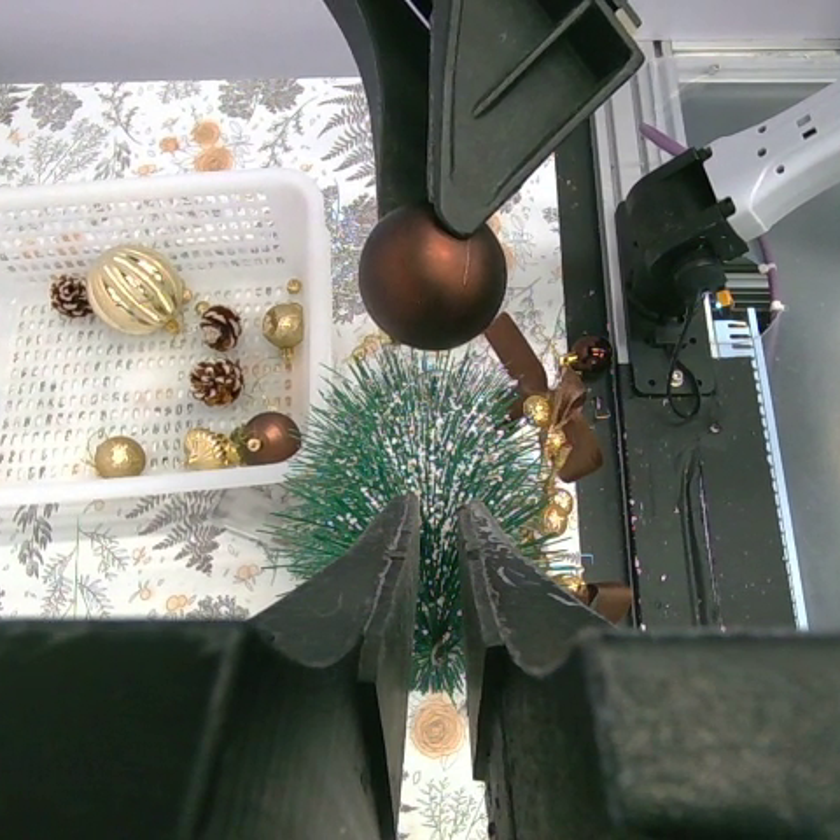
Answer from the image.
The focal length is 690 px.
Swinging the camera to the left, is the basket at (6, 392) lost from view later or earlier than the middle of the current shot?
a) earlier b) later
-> b
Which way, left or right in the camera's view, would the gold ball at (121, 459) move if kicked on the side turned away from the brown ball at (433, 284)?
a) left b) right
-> b
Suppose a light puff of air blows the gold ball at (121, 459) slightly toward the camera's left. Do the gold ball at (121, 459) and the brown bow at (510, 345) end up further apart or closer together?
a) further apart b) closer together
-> a
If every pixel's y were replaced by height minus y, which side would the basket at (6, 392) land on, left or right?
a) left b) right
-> a
